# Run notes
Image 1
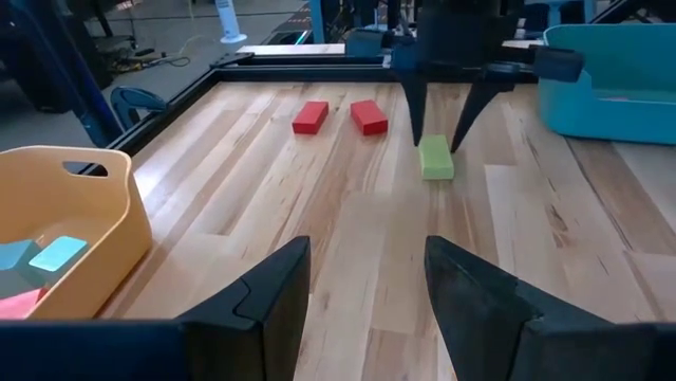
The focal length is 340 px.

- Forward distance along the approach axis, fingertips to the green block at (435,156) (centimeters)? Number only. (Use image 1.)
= 23.7
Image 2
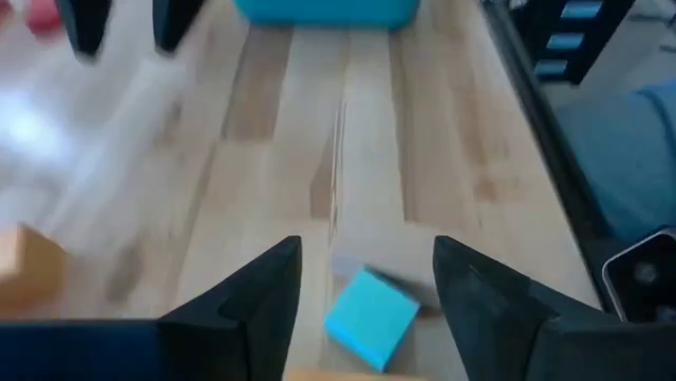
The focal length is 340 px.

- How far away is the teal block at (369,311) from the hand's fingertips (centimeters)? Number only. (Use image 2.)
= 4.4
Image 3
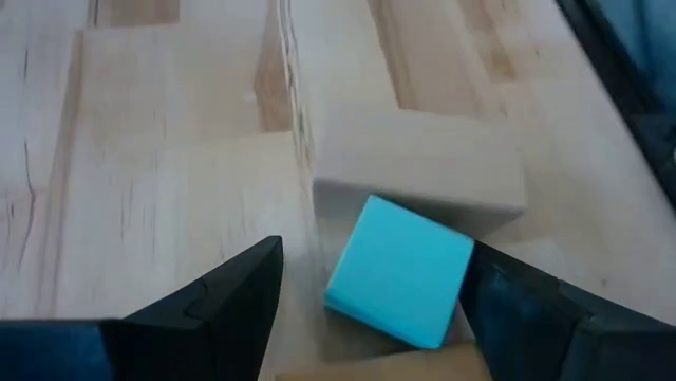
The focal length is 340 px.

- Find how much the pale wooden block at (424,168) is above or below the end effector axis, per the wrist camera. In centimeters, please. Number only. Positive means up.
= +2.9
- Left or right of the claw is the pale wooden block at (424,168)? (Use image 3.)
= right
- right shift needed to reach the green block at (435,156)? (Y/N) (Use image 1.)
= Y
